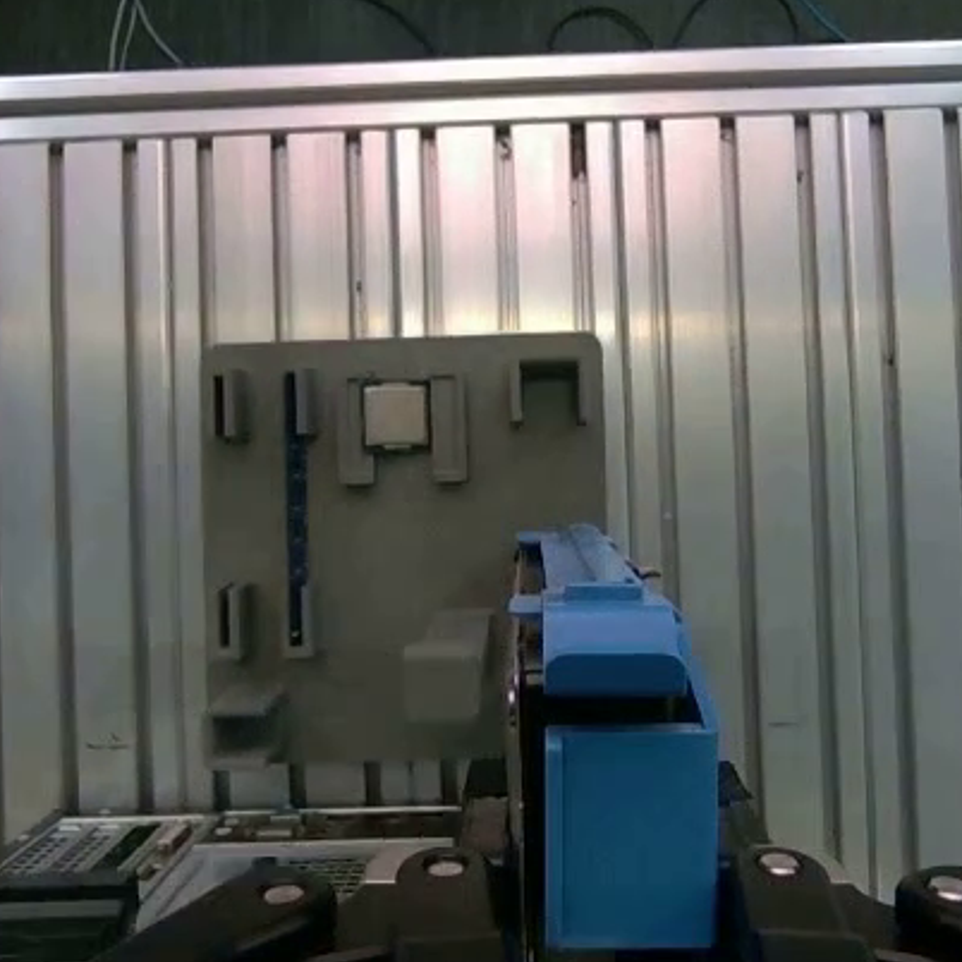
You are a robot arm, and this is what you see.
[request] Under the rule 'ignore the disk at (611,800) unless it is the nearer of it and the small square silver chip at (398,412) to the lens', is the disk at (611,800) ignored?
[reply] no
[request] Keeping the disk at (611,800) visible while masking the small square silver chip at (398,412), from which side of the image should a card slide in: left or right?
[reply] left
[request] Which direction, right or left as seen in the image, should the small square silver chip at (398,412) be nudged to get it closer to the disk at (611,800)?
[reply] right
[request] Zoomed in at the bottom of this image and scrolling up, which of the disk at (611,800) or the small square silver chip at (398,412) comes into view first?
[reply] the disk
